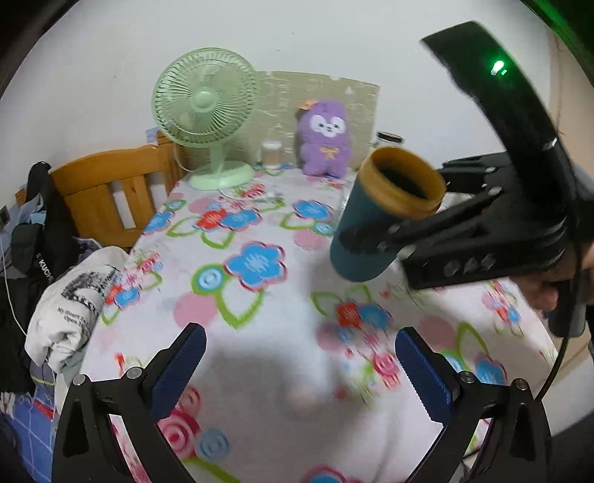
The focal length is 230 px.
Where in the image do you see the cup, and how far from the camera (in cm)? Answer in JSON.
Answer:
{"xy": [375, 219], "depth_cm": 12.9}

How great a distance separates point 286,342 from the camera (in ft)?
0.730

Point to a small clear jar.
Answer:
(273, 152)

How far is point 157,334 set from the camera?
0.210 m

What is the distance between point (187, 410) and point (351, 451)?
14.8cm

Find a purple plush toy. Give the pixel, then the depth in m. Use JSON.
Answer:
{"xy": [327, 138], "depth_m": 0.517}

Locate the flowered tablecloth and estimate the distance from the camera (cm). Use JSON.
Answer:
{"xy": [260, 297], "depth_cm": 26.5}

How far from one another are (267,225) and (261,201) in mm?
91

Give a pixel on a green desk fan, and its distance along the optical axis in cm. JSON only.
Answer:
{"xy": [206, 115], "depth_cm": 34.5}

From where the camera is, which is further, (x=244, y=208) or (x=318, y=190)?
(x=318, y=190)

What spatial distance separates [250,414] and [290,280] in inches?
6.69

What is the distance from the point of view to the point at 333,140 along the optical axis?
0.522 m

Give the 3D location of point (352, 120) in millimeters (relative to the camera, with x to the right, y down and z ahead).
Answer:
(157, -413, 574)

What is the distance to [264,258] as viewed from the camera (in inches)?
12.57

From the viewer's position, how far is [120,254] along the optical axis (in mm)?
501

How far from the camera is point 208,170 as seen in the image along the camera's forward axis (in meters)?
0.526

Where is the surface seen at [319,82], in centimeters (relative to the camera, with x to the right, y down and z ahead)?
(5.7, -49.0, 49.1)

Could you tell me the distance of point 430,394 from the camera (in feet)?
0.223

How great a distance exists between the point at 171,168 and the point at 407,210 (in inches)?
25.46

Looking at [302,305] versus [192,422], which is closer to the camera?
[192,422]

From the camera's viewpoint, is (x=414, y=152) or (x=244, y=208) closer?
(x=244, y=208)

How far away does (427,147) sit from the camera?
0.642 metres

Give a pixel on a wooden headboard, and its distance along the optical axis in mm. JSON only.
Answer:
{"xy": [108, 193], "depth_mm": 546}
